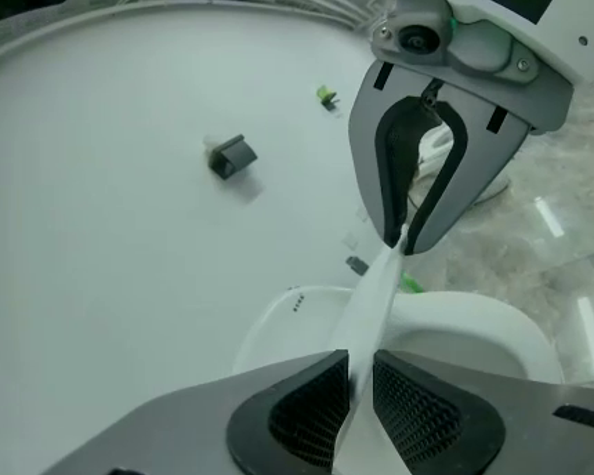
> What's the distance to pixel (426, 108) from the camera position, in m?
0.093
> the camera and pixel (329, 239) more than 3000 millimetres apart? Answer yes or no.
no
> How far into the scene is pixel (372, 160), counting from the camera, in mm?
119
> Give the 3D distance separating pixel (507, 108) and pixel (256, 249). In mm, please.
859
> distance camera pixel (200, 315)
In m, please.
0.683
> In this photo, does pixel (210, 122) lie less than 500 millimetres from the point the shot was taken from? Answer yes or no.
no
